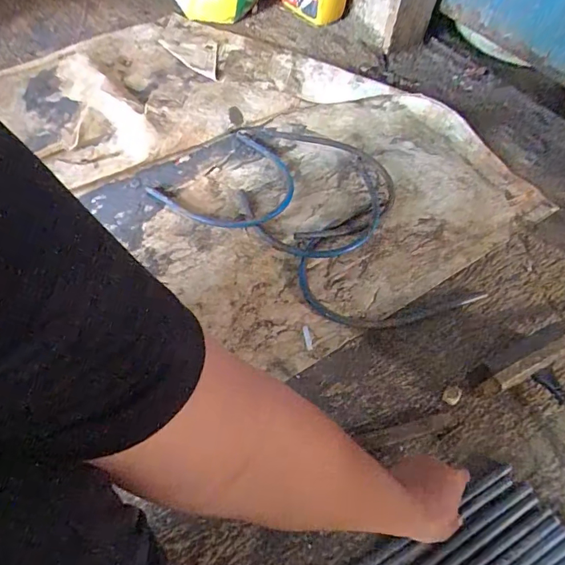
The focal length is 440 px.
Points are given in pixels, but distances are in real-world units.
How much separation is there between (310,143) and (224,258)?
0.987 feet

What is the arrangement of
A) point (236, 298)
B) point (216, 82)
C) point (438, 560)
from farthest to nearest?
point (216, 82)
point (236, 298)
point (438, 560)

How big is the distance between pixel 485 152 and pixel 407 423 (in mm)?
599

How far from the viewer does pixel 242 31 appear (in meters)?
1.099

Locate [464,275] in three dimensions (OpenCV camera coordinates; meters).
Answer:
(0.292, -0.011, 0.709)

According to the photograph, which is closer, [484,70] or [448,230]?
[448,230]

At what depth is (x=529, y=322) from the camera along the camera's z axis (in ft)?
2.199

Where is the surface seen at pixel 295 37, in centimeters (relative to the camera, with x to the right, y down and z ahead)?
(3.0, -57.8, 104.4)

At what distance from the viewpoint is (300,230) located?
75.1 cm

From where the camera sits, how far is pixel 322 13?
3.531 feet

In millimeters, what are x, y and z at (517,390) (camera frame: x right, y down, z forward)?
(321, 147, 603)

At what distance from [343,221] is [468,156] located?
31.7cm

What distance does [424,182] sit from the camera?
0.819 m

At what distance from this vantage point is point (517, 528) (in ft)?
1.654

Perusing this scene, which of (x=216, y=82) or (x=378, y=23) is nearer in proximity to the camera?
(x=216, y=82)

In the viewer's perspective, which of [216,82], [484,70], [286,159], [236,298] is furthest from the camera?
[484,70]

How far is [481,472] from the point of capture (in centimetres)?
54.8

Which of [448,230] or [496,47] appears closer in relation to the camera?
[448,230]

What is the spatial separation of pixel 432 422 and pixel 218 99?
28.27 inches

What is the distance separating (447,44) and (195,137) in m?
0.722

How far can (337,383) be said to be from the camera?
61.2 centimetres

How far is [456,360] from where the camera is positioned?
24.95 inches
